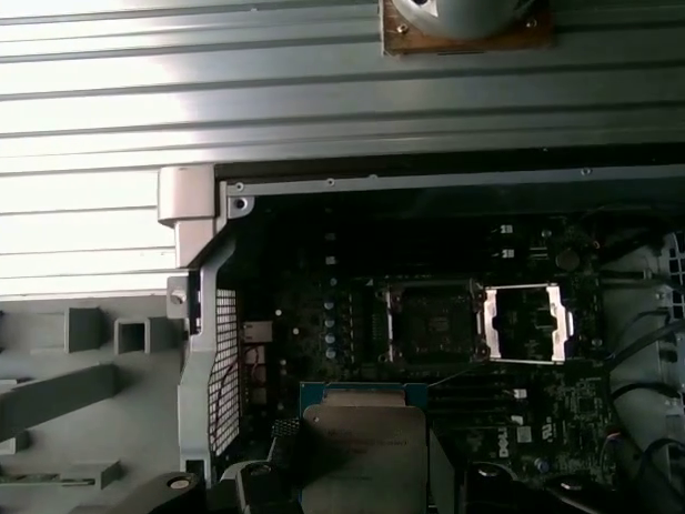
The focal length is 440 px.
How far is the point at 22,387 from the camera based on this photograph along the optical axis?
28.1 cm

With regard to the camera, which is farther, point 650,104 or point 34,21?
point 34,21

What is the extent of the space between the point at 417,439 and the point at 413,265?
9.53 inches

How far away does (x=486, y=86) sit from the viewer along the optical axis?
1.380 ft

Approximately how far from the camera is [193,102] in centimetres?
42.7

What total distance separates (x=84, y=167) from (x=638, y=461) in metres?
0.570

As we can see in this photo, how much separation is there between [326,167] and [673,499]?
1.250 ft

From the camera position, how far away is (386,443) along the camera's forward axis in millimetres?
148

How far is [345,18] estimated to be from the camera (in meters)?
0.432

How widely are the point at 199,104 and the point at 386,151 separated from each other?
0.188 metres

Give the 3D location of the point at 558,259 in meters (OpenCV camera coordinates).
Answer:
(0.184, 0.002, 0.376)

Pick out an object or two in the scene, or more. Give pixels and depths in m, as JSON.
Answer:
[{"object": "cpu", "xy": [362, 461], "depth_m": 0.148}, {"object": "black socket", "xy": [434, 320], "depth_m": 0.376}]

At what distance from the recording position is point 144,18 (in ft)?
1.441

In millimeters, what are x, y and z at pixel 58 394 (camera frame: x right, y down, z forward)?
(-210, 102, 319)

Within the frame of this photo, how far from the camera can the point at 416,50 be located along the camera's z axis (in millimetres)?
421

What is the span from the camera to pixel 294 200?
0.256m

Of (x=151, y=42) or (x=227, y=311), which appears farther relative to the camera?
(x=151, y=42)

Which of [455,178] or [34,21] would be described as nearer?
[455,178]
